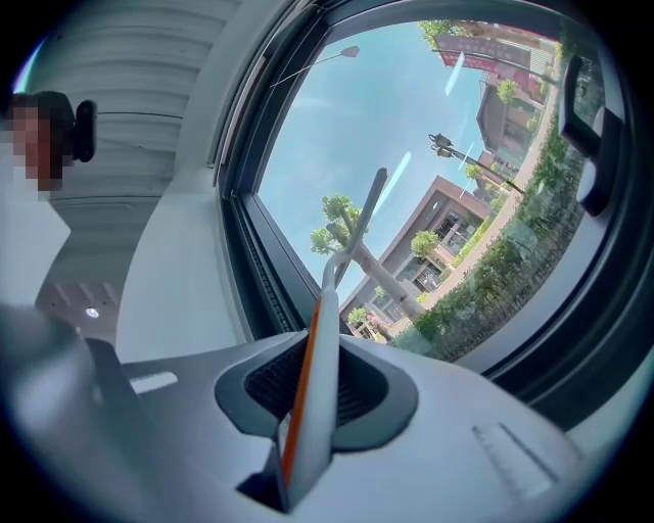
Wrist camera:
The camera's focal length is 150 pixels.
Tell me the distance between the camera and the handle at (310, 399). 5.7 cm
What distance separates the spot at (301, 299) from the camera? 27.0 cm
